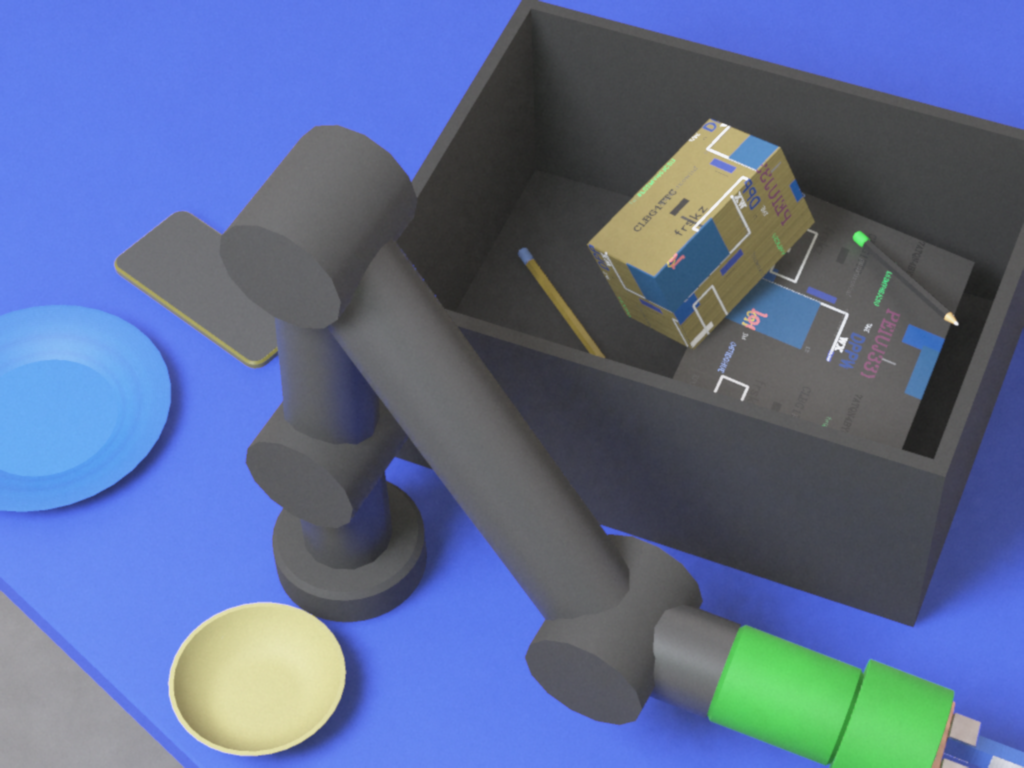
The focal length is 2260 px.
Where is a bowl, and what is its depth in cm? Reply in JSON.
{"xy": [256, 679], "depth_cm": 147.6}
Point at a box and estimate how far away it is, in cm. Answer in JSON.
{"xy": [702, 232], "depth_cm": 148.4}
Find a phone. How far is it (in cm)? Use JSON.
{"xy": [199, 287], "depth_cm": 168.1}
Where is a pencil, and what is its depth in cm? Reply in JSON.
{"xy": [904, 277], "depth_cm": 155.8}
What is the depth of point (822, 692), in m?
1.317
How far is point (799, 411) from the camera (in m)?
1.505
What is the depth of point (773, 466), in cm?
141.9
